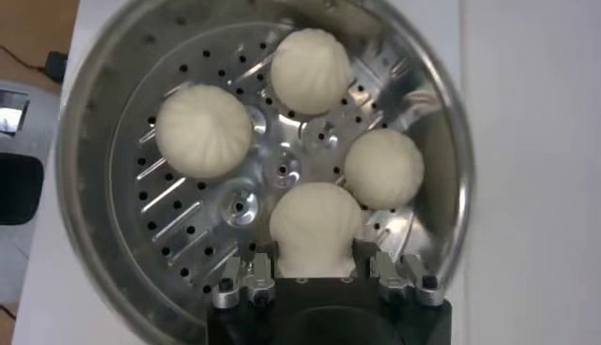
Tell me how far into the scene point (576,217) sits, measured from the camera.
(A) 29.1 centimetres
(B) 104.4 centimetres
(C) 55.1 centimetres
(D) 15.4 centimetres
(C) 55.1 centimetres

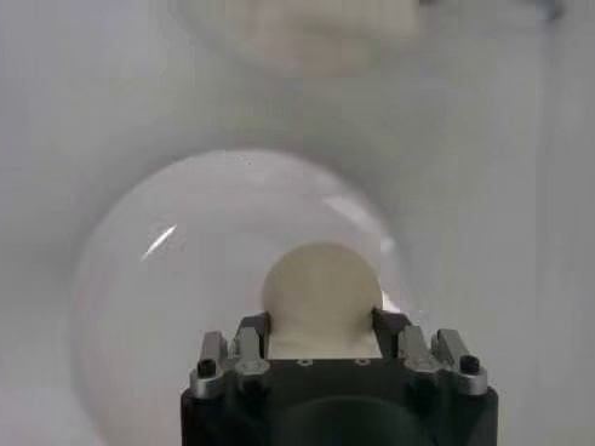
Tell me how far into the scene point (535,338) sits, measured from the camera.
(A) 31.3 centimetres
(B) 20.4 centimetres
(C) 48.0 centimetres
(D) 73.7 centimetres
(C) 48.0 centimetres

